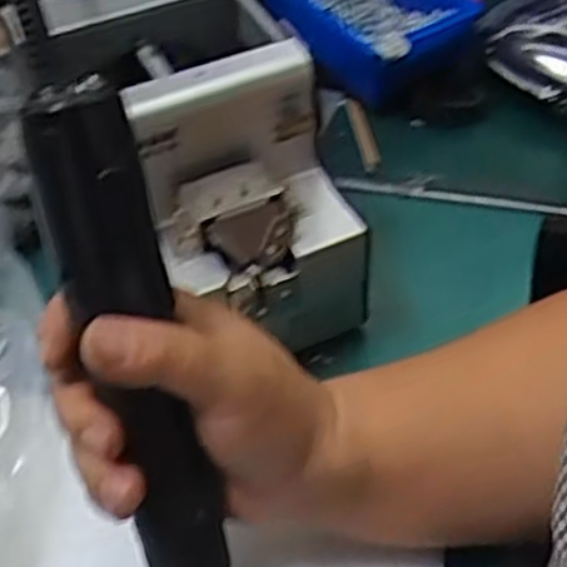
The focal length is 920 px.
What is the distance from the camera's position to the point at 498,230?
573 mm

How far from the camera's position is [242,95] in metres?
0.442

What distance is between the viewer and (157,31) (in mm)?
516

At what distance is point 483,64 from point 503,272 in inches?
6.87

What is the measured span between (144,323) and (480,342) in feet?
0.587

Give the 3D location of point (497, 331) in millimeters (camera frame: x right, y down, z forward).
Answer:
(104, 23, 439)

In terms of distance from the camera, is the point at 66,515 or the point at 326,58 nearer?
the point at 66,515

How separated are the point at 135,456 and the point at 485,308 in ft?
0.898

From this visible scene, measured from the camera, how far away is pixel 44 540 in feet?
1.424

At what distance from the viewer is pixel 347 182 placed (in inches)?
23.77

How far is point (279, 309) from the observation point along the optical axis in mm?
469

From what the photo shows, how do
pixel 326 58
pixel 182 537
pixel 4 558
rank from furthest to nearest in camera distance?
pixel 326 58 → pixel 4 558 → pixel 182 537

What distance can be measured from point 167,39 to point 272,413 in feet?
0.884

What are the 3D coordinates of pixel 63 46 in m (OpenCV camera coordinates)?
(-0.124, -0.133, 0.524)

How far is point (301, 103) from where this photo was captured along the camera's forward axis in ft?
1.500

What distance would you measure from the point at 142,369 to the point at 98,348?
1.6 cm

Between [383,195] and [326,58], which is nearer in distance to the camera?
[383,195]

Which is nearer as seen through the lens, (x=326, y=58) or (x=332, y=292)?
(x=332, y=292)

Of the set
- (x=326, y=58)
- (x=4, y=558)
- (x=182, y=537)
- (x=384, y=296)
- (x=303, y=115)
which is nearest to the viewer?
(x=182, y=537)

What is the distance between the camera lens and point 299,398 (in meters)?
0.355

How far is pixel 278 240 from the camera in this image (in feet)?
1.484

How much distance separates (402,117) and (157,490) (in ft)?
1.224

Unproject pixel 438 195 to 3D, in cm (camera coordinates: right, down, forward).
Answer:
(10.2, -5.8, 59.8)
